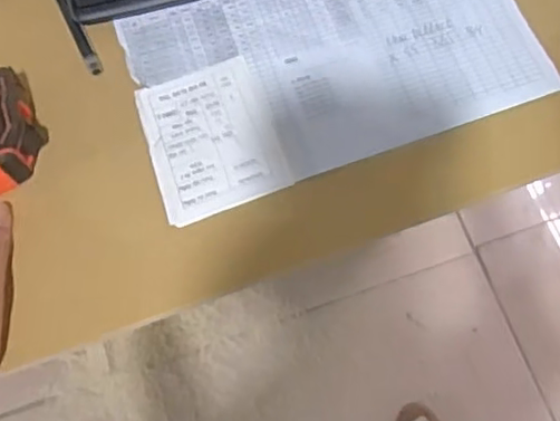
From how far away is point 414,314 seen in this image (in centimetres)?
148.1

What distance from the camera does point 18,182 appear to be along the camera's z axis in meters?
0.475

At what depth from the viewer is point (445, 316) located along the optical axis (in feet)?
4.853

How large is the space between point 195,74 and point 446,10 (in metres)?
0.195

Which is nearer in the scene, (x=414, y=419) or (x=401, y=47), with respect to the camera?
(x=401, y=47)

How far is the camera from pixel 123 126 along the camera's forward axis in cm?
49.6

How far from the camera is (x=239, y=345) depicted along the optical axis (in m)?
1.503

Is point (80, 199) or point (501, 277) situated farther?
point (501, 277)

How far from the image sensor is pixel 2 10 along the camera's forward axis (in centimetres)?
52.8

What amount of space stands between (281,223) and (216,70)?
0.395ft

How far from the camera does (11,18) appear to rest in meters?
0.525

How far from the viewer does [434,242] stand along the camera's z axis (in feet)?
4.975

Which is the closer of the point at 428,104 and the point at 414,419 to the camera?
the point at 428,104

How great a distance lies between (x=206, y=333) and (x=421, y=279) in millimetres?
468

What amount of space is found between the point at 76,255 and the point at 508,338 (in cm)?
118.9

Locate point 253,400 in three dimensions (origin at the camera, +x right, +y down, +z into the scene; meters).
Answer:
(-0.049, 0.381, 1.474)

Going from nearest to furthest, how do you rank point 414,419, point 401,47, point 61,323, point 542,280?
point 61,323
point 401,47
point 414,419
point 542,280

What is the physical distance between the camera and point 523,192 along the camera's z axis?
5.009 ft

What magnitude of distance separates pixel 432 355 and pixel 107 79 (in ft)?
3.721

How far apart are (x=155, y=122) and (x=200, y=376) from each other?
42.52 inches

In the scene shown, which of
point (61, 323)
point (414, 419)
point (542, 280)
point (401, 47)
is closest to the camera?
point (61, 323)

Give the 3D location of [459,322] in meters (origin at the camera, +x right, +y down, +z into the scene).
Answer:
(0.381, 0.234, 1.473)

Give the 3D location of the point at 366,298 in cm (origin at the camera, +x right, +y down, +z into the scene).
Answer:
(18.5, 18.4, 148.7)
